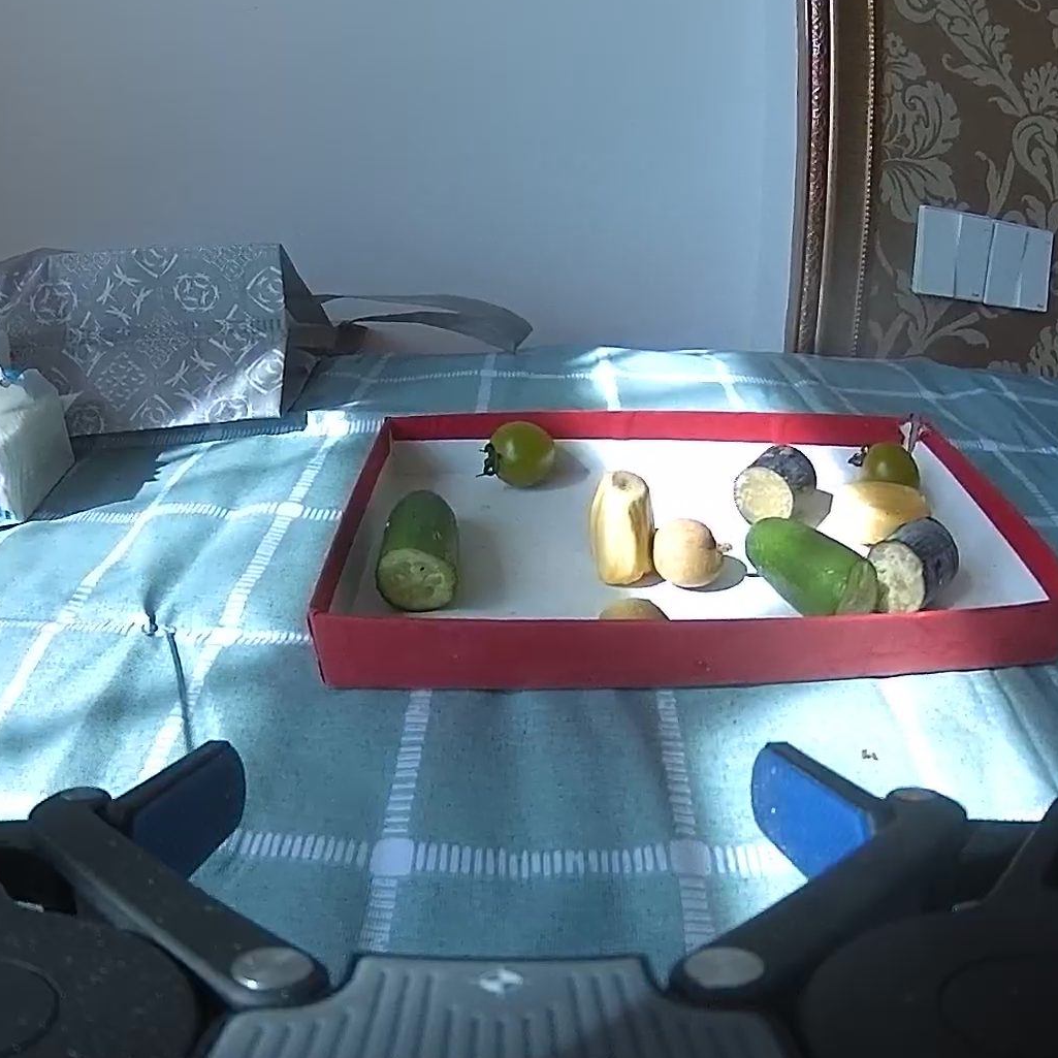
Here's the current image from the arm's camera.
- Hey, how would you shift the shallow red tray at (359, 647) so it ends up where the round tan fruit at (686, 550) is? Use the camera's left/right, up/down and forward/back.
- 12.7 cm to the right, 3.5 cm up, 4.6 cm forward
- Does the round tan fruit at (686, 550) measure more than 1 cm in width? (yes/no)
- yes
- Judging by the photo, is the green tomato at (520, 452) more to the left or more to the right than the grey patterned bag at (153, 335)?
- right
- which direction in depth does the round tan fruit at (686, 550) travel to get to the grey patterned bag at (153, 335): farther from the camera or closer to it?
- farther
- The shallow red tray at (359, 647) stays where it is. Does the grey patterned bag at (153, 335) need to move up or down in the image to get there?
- down
